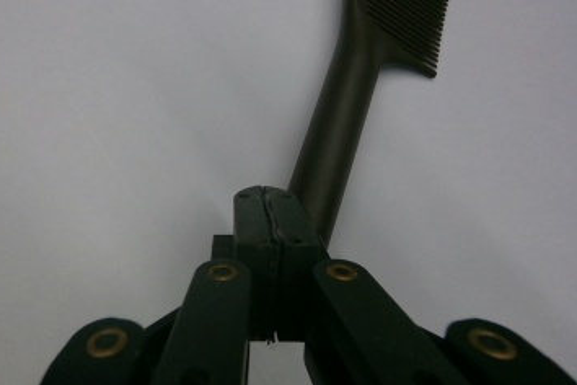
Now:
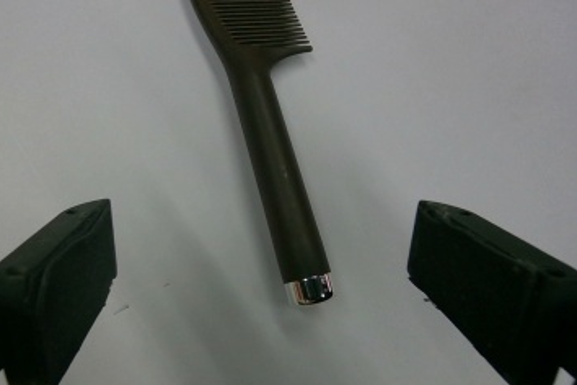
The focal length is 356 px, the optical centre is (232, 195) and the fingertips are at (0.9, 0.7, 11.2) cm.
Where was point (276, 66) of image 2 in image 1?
[391, 68]
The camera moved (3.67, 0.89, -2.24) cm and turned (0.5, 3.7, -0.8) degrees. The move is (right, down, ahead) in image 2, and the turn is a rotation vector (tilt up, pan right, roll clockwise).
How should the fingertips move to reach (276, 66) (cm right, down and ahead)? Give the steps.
In image 1: (391, 68)
Lens distortion: small
Corrected for the turn = (391, 68) rotated by (-0.5, -3.7, 0.8) degrees = (365, 77)
Shift in x = 365 - 276 = 89 px
Pixels from centre = 365 - 232 = 133 px
Depth = (focal length * move right - pixels from centre * move ahead) / shift = (356 * 3.67 - 133 * (-2.24)) / 89 = (1306.52 - (-297.92)) / 89 = 1604.44 / 89 = 18.0 cm
Right of the camera = (x - centre x) * depth / focal length = (276 - 232) * 18.0 / 356 = 2.2 cm
Down from the camera = (y - centre y) * depth / focal length = (66 - 195) * 18.0 / 356 = -6.5 cm
From the fingertips = (right, down, depth) - fingertips = (2.2, -6.5, 18.0) - (0.9, 0.7, 11.2) = (1.3, -7.2, 6.8) cm
Between the fingers? no
